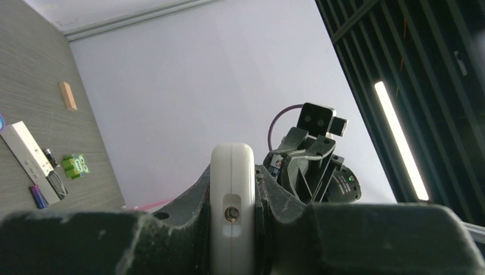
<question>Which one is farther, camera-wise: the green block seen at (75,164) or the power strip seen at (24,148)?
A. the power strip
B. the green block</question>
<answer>B</answer>
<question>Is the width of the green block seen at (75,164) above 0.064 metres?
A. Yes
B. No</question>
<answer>B</answer>
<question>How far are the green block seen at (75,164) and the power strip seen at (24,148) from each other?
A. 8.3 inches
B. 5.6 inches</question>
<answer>B</answer>
